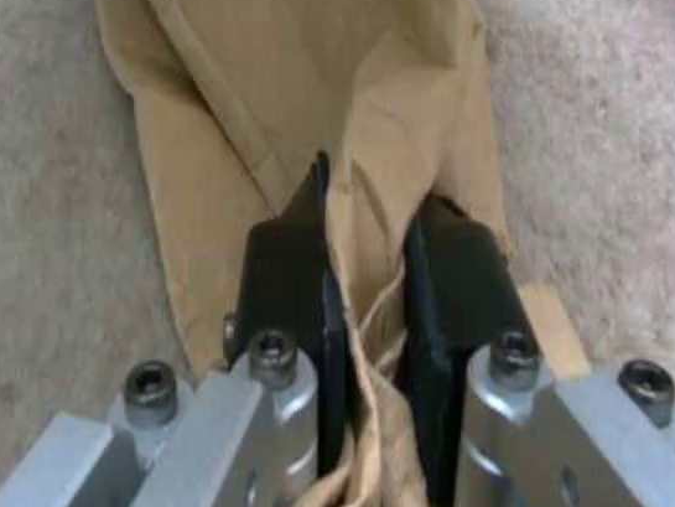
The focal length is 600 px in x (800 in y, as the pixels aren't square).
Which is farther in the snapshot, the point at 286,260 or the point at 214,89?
the point at 214,89

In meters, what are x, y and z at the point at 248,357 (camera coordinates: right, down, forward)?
(-0.013, 0.011, 0.088)

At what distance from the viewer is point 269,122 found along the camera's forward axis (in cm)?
15.7

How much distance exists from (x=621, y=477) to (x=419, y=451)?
0.126ft

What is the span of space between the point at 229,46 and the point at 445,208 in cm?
7.4

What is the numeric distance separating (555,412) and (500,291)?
0.027 m

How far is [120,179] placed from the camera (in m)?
0.165

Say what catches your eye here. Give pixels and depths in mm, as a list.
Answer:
- brown paper bag (300,67): 161 mm

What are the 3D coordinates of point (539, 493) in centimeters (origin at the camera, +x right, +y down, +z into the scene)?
(2.6, 2.4, 8.0)

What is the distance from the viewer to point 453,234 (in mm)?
111

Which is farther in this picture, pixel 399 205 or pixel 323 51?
pixel 323 51

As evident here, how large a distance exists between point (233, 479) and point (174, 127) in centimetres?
10.2

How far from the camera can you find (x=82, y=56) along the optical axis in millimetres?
180

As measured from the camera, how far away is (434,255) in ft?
0.350

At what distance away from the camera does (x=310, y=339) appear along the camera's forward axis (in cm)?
9.3

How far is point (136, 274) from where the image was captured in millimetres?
155

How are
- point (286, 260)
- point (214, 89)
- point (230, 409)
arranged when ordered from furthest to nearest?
point (214, 89) > point (286, 260) > point (230, 409)

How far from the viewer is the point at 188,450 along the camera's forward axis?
0.070 metres
